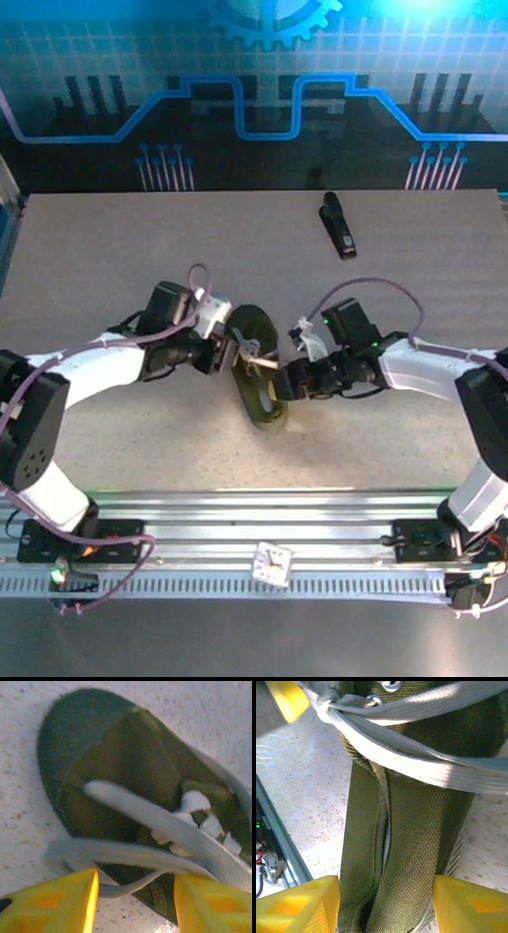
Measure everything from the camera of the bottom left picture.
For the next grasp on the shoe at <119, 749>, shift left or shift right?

Left.

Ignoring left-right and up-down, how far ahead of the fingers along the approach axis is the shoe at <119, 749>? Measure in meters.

0.054m.

